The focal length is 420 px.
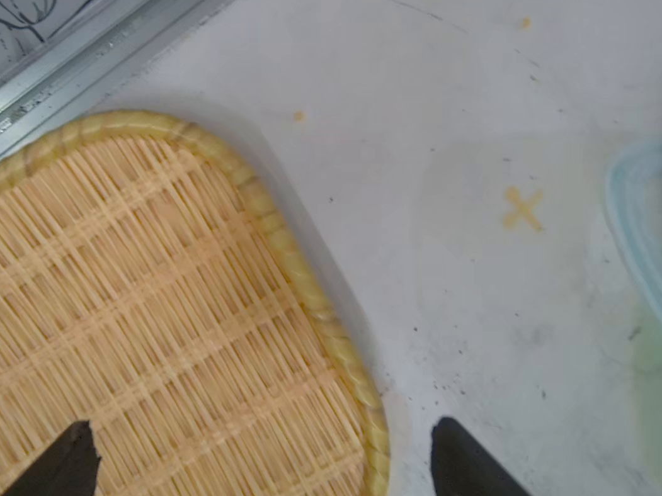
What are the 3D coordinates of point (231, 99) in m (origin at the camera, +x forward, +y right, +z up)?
(0.179, -0.045, 0.062)

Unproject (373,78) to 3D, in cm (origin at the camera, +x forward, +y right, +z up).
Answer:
(19.2, 1.8, 7.3)

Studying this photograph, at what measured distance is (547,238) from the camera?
218 mm

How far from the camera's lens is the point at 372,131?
0.194 metres

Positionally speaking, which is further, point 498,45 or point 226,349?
point 498,45

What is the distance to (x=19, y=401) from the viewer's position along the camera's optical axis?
0.518 feet

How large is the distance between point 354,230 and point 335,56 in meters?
0.074

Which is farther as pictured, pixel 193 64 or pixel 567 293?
pixel 567 293

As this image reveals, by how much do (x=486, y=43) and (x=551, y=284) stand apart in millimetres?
110

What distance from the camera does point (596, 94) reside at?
0.218 metres

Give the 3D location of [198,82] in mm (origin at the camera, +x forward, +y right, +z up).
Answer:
(175, -59, 68)

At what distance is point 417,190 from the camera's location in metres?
0.201

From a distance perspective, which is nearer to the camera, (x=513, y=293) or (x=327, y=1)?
(x=327, y=1)

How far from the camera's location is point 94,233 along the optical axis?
154 mm

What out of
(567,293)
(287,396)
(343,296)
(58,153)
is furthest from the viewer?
(567,293)

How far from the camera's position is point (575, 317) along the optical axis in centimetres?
22.4

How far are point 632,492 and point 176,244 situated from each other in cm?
24.0

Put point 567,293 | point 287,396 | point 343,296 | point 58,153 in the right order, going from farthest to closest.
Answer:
point 567,293 > point 343,296 > point 287,396 > point 58,153

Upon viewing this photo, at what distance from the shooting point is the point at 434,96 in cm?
20.0

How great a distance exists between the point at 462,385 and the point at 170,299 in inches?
5.44

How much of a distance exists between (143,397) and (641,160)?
9.82 inches

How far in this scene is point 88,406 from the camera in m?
0.165

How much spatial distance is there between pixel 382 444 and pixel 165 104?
6.32 inches
